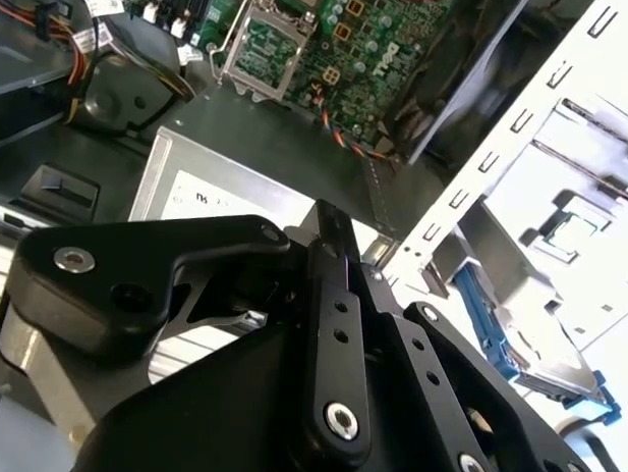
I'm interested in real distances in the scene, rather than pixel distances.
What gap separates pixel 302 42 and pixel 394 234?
0.169 meters

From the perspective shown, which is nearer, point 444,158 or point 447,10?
point 444,158

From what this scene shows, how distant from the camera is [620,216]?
15.28 inches

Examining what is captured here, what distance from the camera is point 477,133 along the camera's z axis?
0.639ft

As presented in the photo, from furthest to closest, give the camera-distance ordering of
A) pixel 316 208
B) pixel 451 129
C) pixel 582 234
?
pixel 582 234 → pixel 451 129 → pixel 316 208

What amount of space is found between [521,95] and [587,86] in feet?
0.717

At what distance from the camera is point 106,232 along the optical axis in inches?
3.18

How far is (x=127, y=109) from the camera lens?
345mm

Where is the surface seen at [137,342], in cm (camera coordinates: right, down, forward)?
(-2.9, 1.8, 6.6)

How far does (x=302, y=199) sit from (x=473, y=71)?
0.337 ft

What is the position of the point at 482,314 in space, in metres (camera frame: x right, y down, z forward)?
(0.140, 0.065, 0.333)

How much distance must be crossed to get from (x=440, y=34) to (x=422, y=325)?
0.221 meters

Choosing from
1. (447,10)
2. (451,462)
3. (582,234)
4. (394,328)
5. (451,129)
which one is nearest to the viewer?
(451,462)

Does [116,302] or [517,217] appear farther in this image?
[517,217]

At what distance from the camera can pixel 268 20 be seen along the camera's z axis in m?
0.296

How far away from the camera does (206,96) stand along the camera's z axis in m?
0.264

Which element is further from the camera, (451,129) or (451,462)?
(451,129)

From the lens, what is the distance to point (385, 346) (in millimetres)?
95

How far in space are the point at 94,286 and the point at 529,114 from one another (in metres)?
0.184

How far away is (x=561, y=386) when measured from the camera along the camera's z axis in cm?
30.1

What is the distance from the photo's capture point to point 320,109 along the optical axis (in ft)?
1.094

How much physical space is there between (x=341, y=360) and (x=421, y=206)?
0.175 metres

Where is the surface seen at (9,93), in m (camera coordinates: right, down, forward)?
(-0.179, -0.084, 0.233)
